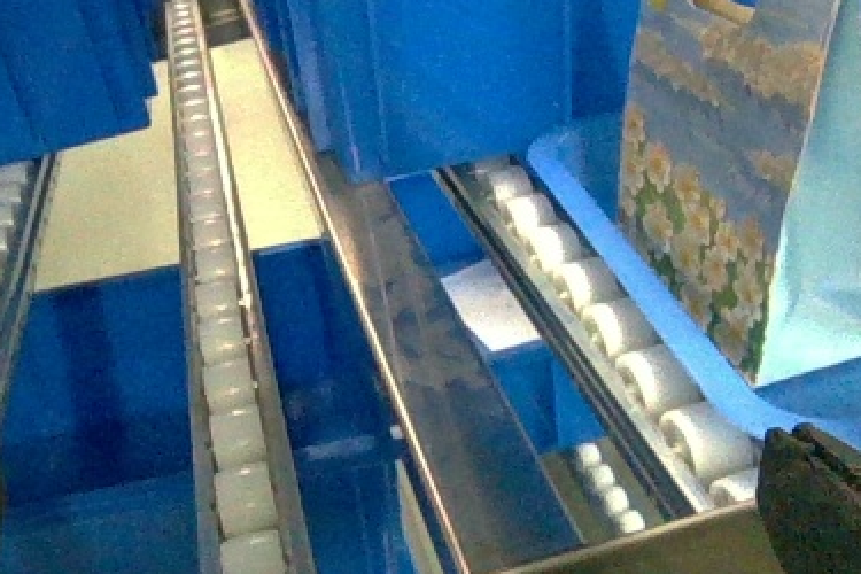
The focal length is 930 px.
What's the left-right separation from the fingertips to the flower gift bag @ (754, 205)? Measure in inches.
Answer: 5.7 to the right
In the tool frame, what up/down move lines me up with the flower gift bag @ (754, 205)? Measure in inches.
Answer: 3.0 down
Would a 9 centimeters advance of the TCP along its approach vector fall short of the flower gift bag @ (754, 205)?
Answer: yes
